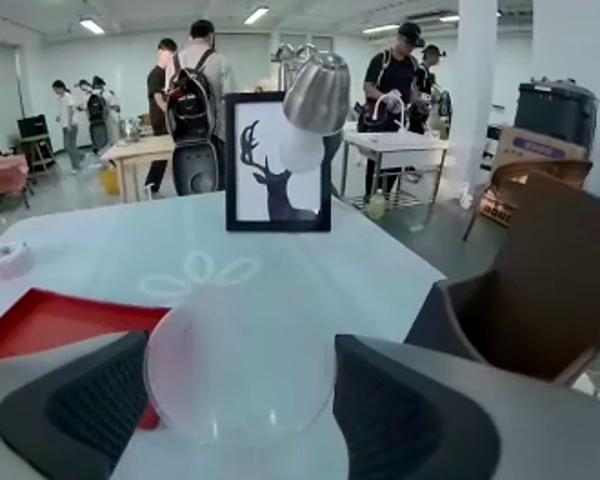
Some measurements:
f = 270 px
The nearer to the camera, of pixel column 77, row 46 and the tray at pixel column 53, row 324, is the tray at pixel column 53, row 324.
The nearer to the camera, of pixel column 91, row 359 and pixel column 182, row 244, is pixel column 91, row 359.
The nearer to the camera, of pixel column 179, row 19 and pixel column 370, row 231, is pixel column 370, row 231.
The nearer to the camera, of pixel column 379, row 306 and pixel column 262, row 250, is pixel column 379, row 306.
